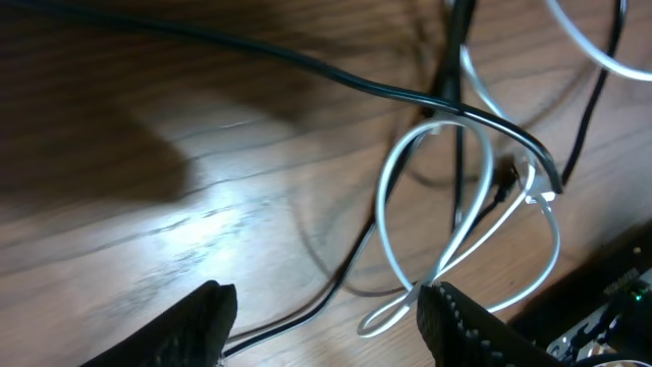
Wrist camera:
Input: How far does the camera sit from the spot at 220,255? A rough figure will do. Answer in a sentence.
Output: The spot at 220,255 sits about 5 inches away.
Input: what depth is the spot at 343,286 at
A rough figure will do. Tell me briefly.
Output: About 7 inches from the camera.
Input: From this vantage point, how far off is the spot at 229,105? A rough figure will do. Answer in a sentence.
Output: It's about 4 inches away.
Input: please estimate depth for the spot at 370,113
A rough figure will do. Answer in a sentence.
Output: That's 5 inches.
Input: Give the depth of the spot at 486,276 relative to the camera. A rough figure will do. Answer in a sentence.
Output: Its depth is about 9 inches.
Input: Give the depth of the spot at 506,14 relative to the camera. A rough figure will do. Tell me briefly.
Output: Roughly 6 inches.
